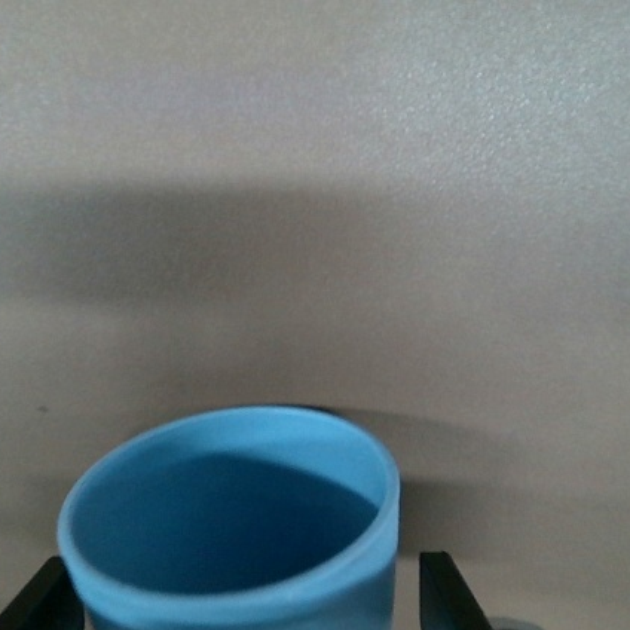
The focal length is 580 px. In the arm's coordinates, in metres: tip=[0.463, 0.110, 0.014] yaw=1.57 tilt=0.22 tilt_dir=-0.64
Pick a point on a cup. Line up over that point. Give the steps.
Cup: pixel (236, 572)
Spot straight below the gripper: (260, 541)
Gap right in the image: about -0.007 m
Gap up in the image: about -0.010 m
Image right, in the arm's axes = (cos(yaw), sin(yaw)) = (cos(1.57), sin(1.57)) = (0.001, 1.000)
Image up, in the arm's axes = (-sin(yaw), cos(yaw)) = (-1.000, 0.001)
Move = gap right * image right + gap up * image up = -0.007 * (0.001, 1.000) + (-0.010) * (-1.000, 0.001) = (0.010, -0.007) m
New position = tip + move = (0.463, 0.110) + (0.010, -0.007) = (0.473, 0.103) m
Length of the move = sqrt(0.010^2 + (-0.007)^2) = 0.012 m
Already lined up (within 0.02 m)? 0.012 < 0.02, so yes
